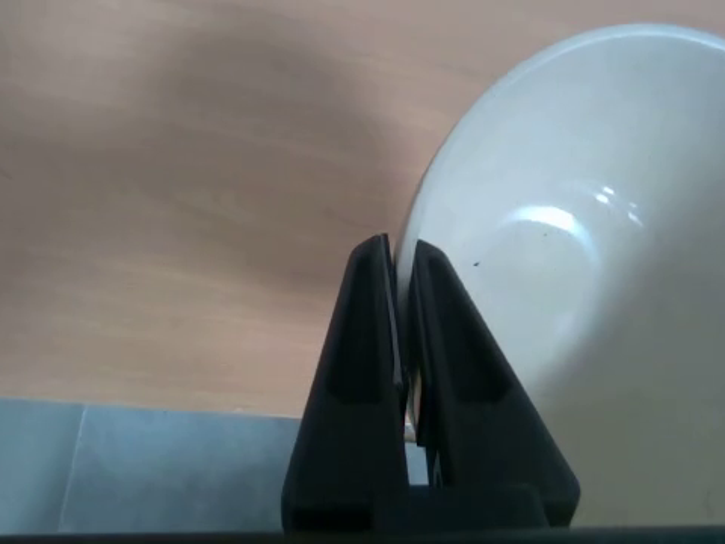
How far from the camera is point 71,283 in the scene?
0.781 ft

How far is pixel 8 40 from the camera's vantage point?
0.823 feet

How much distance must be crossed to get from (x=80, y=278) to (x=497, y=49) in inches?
11.80

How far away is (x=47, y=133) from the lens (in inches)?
9.79

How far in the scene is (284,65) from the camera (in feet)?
0.967

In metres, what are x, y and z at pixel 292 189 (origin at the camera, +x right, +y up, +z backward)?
(-0.040, 0.046, -0.280)

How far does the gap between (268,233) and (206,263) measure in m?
0.037

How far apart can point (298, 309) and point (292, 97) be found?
125mm

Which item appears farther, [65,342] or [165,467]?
[165,467]

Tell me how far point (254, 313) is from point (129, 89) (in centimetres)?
13.8

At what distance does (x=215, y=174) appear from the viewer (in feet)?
0.884

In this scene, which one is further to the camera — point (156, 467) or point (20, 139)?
point (156, 467)

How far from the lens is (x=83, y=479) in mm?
833

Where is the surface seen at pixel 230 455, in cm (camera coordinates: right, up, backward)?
(-24.3, -33.8, -90.2)

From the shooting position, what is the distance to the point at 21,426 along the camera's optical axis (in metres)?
0.619

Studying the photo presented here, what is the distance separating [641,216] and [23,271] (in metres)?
0.271

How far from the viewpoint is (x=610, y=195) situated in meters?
0.183

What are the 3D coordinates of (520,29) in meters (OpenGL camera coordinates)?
(0.113, 0.174, -0.356)

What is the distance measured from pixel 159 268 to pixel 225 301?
0.037 m

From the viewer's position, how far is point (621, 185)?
0.180 meters
